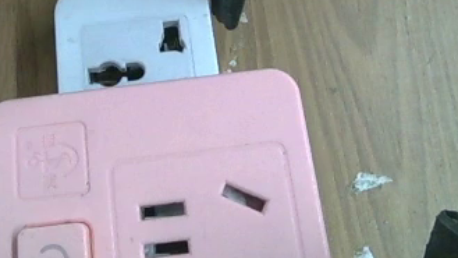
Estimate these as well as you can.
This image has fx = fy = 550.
**Question:** What vertical direction in the picture is the white socket strip at pixel x=135, y=32 from the pink plug block at pixel x=159, y=230, up or down?
**Answer:** Up.

**Question:** Should the gripper translate right or left in the image frame to increase separation from the white socket strip at pixel x=135, y=32?
**Answer:** Right.

**Question:** If the robot picked up the white socket strip at pixel x=135, y=32 and set it down at the pink plug block at pixel x=159, y=230, would the object move farther from the camera or closer to the camera?
**Answer:** Closer.

**Question:** what sideways direction should the pink plug block at pixel x=159, y=230 move in to be centred in the image horizontally?
**Answer:** Right.

